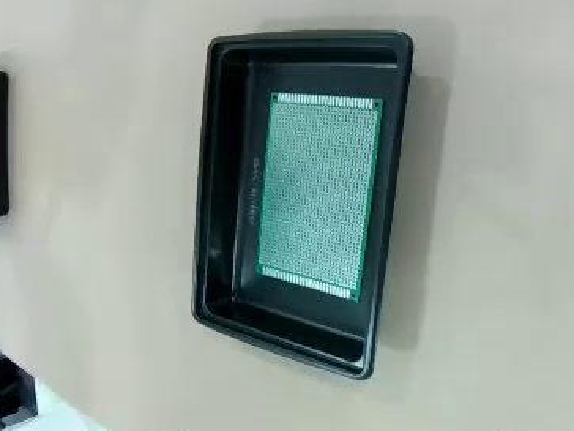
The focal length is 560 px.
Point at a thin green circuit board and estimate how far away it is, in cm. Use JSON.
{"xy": [320, 136], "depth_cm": 33.2}
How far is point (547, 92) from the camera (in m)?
0.256
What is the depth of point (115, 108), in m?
0.434
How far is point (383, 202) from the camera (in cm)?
28.8
